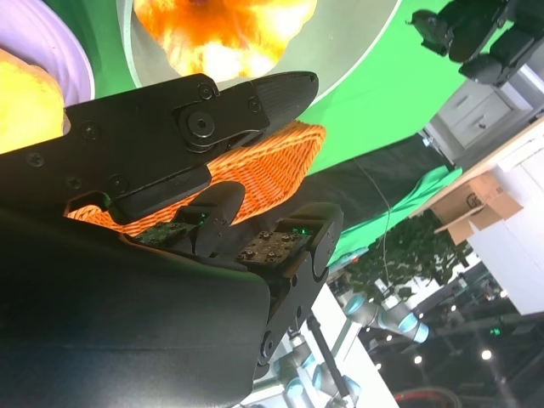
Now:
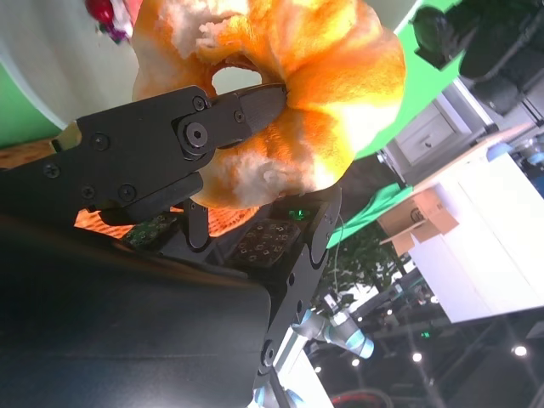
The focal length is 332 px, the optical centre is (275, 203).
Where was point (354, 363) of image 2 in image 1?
[416, 360]
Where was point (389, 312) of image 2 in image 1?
[453, 308]
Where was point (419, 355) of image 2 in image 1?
[488, 353]
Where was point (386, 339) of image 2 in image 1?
[450, 336]
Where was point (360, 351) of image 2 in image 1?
[415, 335]
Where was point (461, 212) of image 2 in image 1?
[525, 195]
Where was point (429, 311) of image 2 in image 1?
[499, 307]
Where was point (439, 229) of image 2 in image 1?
[500, 214]
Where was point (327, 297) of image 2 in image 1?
[378, 282]
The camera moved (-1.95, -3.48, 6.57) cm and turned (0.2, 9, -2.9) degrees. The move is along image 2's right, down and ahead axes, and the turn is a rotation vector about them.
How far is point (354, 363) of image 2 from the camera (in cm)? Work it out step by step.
Match in image 1: (416, 360)
Lens distortion: small
With the camera's turn undone = (416, 360) rotated by (-0.2, -9, 2.9) degrees = (350, 359)
Parallax in x = 350 - 354 = -4 px, too small to triangulate
Estimated depth ≈ 541.0 cm
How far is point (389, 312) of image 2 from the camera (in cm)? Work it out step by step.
Match in image 1: (453, 308)
Lens distortion: small
With the camera's turn undone = (453, 308) rotated by (-0.2, -9, 2.9) degrees = (386, 309)
Parallax in x = 386 - 389 = -3 px, too small to triangulate
Estimated depth ≈ 533.4 cm
